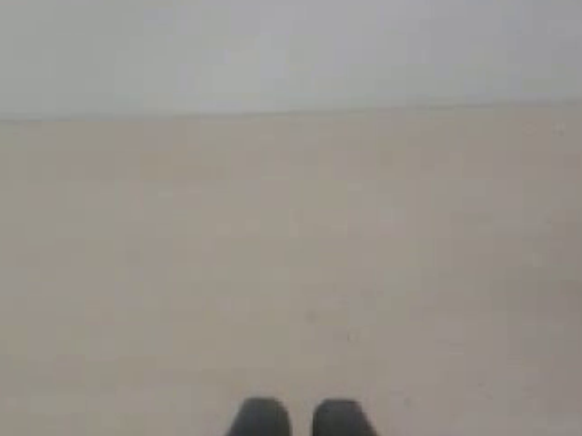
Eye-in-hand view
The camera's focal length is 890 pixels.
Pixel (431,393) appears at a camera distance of 38.2 centimeters.
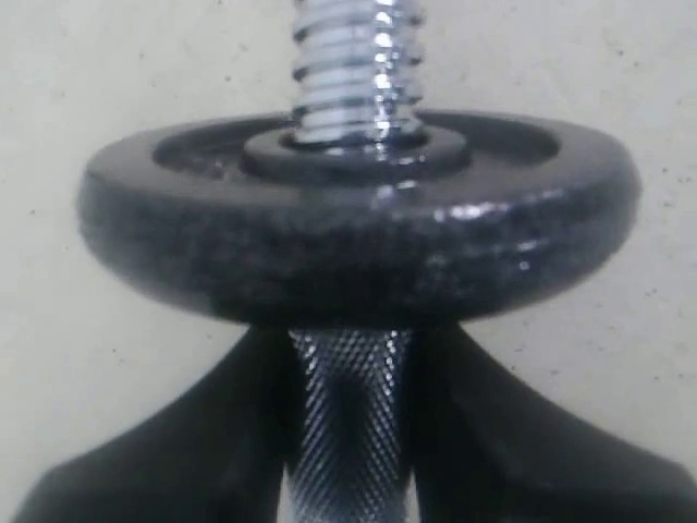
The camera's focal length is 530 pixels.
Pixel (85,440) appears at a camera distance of 17.8 centimeters.
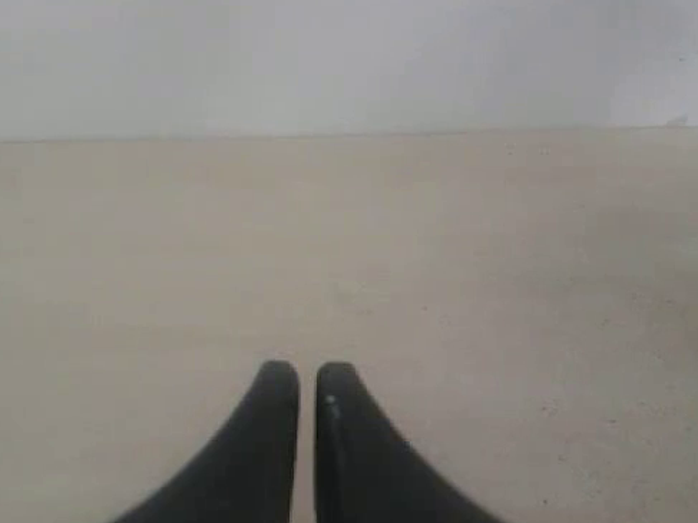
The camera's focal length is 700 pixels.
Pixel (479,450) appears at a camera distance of 33.6 centimeters.
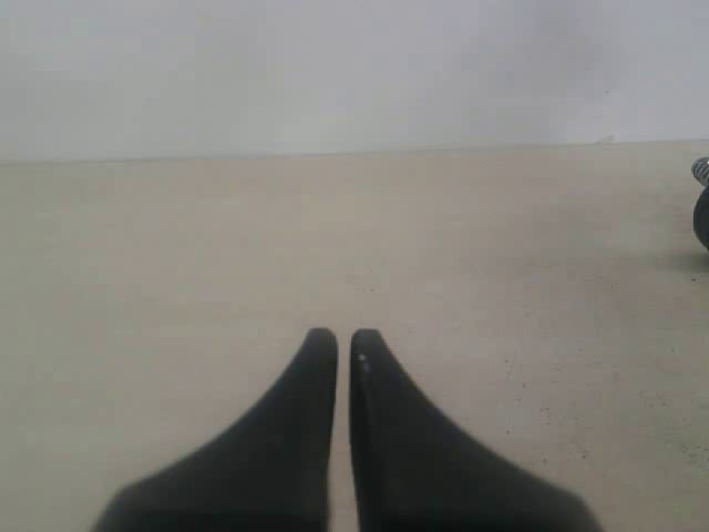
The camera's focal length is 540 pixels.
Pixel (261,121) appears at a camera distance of 64.8 centimeters.
